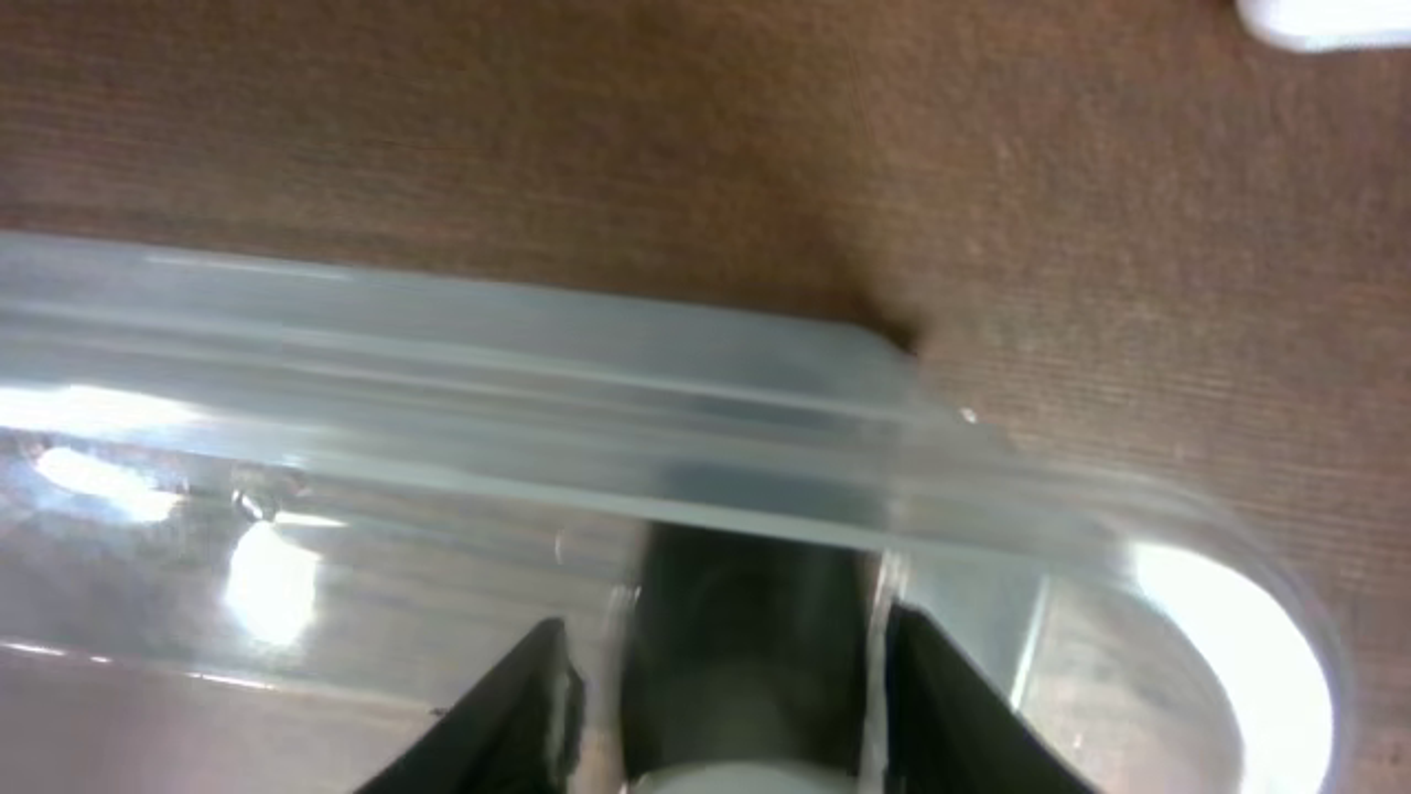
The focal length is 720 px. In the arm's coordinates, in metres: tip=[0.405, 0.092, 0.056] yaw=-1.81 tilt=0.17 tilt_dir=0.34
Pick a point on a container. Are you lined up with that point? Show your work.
Container: pixel (345, 462)
Where the gripper would land: (725, 491)
Offset right in the picture: about -0.089 m
Offset up in the picture: about -0.002 m
Picture right, in the arm's axes = (cos(yaw), sin(yaw)) = (cos(-1.81), sin(-1.81)) = (-0.237, -0.972)
Picture up, in the arm's axes = (-sin(yaw), cos(yaw)) = (0.972, -0.237)
Move = offset right * picture right + offset up * picture up = -0.089 * (-0.237, -0.972) + (-0.002) * (0.972, -0.237) = (0.019, 0.087) m
New position = tip + move = (0.405, 0.092) + (0.019, 0.087) = (0.424, 0.179) m
Length of the move = sqrt(0.019^2 + 0.087^2) = 0.089 m
Lined up (within 0.02 m)? 0.089 >= 0.02, so no
